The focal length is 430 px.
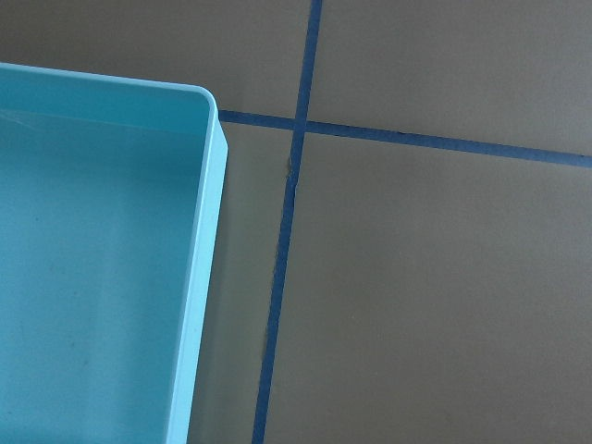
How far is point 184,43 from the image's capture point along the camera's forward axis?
38.7 centimetres

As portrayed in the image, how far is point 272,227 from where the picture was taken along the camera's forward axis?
0.379 m

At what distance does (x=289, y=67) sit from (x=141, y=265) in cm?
22.0

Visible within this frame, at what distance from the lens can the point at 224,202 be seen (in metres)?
0.380

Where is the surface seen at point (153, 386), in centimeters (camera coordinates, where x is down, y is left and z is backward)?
(14.3, 12.5, -37.0)

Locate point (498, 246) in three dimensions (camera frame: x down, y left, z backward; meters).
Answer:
(0.023, -0.177, -0.377)

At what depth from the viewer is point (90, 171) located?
378mm

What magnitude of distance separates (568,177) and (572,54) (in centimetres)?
11.2

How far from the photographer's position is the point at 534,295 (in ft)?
1.232

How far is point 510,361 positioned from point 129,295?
1.105ft

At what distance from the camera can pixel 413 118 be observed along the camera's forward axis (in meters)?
0.383

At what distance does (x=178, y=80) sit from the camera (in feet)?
1.263

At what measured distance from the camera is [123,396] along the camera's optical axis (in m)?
0.370

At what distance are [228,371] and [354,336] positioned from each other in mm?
114

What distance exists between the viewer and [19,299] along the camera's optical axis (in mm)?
374

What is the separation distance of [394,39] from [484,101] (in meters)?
0.098

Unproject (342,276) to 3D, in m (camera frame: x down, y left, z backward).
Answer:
(0.049, -0.040, -0.377)

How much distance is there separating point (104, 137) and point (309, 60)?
196 mm
